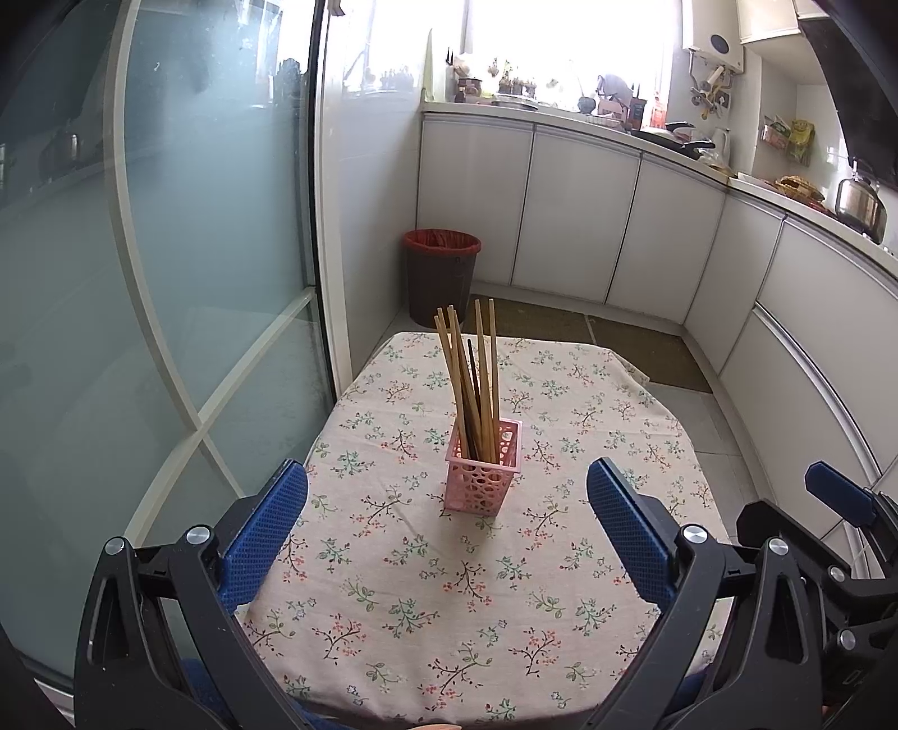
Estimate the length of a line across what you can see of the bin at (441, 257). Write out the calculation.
True size ≈ 21.3 cm
Opposite edges: (407, 278), (471, 278)
Size in pixels = 471 - 407 = 64 px
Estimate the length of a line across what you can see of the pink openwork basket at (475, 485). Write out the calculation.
True size ≈ 7.3 cm
Opposite edges: (448, 465), (519, 468)
Size in pixels = √((519 - 448)² + (468 - 465)²) = 71 px
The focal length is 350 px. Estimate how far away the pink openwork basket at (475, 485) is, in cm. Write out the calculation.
Depth = focal length · true size / size in pixels = 350 · 7.3 / 71 = 36.0 cm
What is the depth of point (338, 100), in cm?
33.5
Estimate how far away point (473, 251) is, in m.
1.056
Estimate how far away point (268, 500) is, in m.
0.083
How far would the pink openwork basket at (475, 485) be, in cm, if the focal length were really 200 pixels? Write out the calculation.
Depth = focal length · true size / size in pixels = 200 · 7.3 / 71 = 20.6 cm
